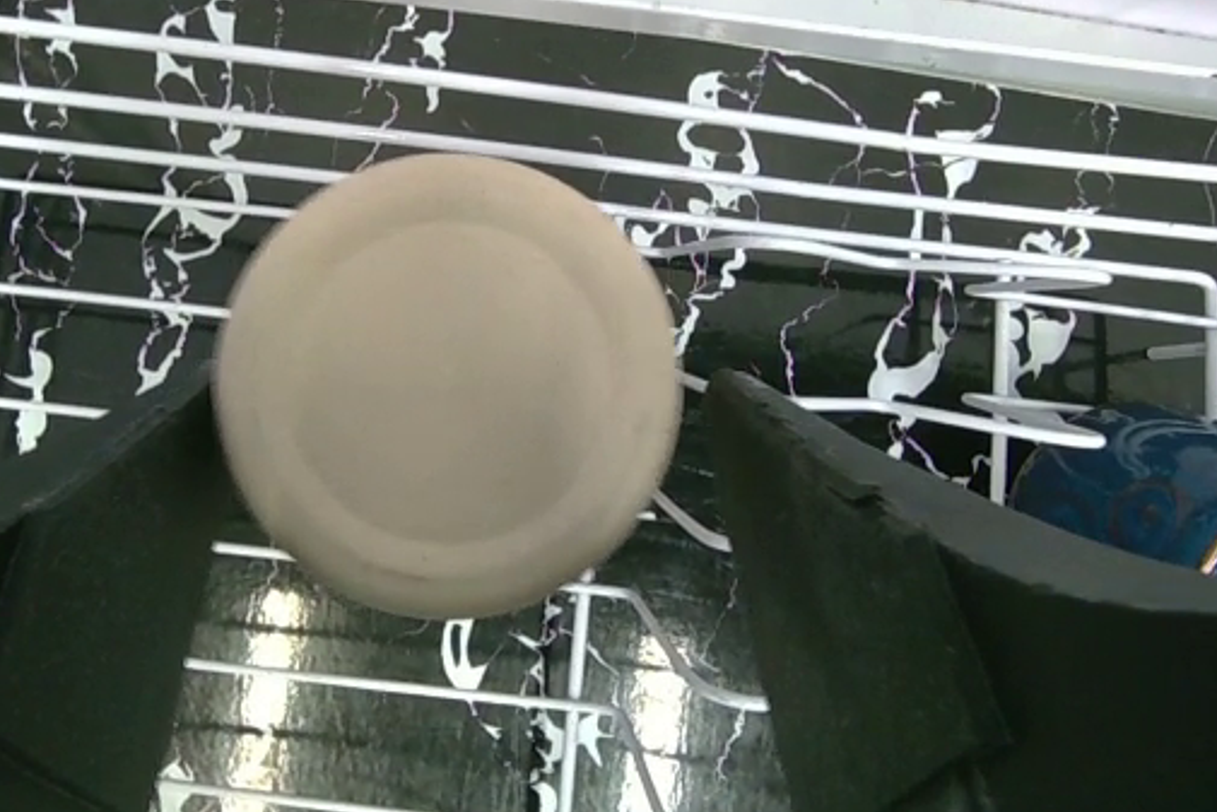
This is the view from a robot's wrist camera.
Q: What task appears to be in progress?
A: The gripper appears to be placing a round object on a wire rack or removing it from the rack.
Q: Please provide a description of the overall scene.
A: A round beige object is positioned between two dark gripper fingers, in front of a white wire rack. Behind the rack is a dark, glossy surface with white, marble-like veining. A shiny blue object with a swirling pattern is partly visible at the right.
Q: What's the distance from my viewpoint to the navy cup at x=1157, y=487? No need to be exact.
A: Roughly 8 in from the viewpoint.
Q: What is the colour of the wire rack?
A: White.
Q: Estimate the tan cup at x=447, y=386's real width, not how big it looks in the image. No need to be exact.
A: Close to 2 in.
